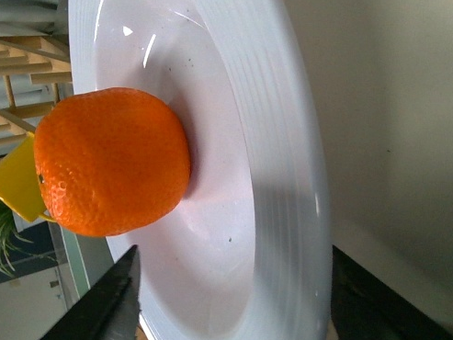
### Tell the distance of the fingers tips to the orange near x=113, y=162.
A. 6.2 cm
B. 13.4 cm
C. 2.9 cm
A

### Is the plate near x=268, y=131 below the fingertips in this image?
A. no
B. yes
A

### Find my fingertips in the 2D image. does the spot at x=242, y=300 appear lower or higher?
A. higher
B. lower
B

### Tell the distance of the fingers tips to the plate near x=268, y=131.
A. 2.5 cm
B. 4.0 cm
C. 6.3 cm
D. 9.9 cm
B

